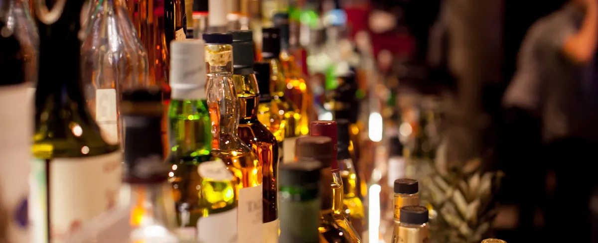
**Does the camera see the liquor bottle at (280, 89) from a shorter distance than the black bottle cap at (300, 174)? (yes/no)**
no

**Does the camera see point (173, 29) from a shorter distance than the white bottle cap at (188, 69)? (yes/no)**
no

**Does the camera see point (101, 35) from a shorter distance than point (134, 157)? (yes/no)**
no

